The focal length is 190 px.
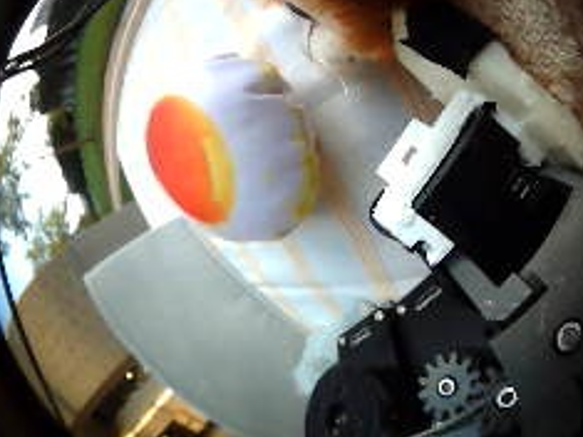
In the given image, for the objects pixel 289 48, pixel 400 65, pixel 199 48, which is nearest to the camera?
pixel 400 65

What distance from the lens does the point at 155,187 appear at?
0.932ft

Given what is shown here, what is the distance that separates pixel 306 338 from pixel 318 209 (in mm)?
201

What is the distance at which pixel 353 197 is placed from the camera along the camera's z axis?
0.353 ft

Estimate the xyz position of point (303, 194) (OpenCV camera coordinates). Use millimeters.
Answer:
(5, -10, 82)

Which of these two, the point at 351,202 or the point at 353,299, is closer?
the point at 351,202

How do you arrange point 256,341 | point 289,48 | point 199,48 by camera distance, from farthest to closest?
point 256,341 > point 199,48 > point 289,48

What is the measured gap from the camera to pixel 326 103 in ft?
0.288

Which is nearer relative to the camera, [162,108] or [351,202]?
[162,108]

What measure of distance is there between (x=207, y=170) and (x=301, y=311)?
0.651ft

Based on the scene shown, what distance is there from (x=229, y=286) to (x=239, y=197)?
192 millimetres

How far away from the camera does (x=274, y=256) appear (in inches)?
7.14

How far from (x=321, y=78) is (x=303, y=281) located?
16.6cm

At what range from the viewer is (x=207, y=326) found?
193 mm

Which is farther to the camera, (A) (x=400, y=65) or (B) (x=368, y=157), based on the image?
(B) (x=368, y=157)

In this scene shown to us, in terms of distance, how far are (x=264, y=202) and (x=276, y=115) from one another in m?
0.035

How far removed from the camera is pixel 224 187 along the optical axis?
0.073 m

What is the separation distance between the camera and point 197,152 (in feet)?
0.221

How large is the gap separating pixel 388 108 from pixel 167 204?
32.5cm

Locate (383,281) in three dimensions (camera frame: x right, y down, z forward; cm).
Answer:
(6.7, 4.9, 12.8)

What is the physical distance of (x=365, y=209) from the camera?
107 mm

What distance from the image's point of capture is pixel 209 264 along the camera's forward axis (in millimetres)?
234

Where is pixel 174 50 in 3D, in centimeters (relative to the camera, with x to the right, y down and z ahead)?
(-12.3, -15.6, 12.4)
